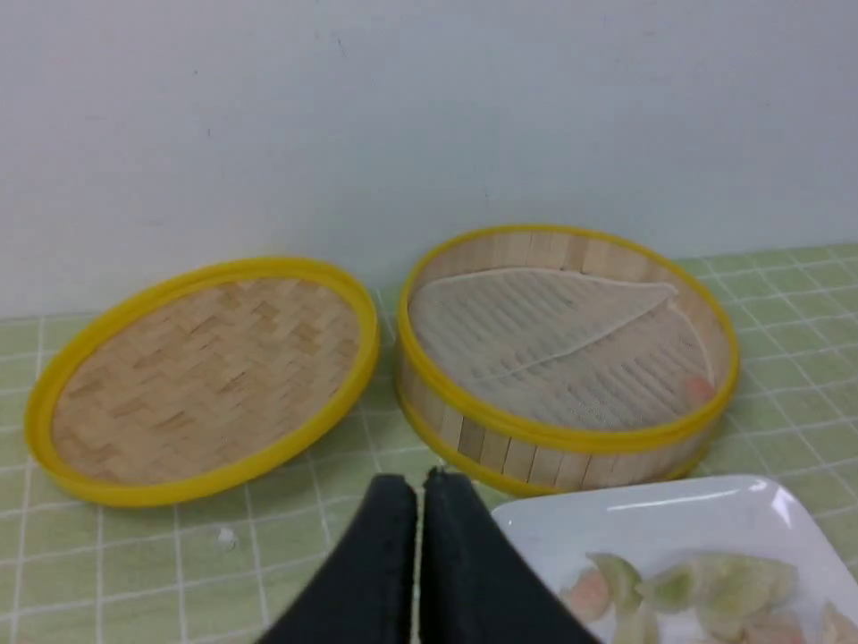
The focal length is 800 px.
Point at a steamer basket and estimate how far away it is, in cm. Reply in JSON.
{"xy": [569, 443], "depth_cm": 52.2}
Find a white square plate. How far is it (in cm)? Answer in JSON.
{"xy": [685, 513], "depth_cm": 54.8}
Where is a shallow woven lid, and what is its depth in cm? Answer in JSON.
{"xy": [206, 379], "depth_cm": 61.4}
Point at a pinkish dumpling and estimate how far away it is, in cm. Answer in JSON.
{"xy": [588, 594], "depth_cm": 50.1}
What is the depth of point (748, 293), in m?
0.780
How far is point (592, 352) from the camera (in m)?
0.643
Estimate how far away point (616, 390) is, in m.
0.614
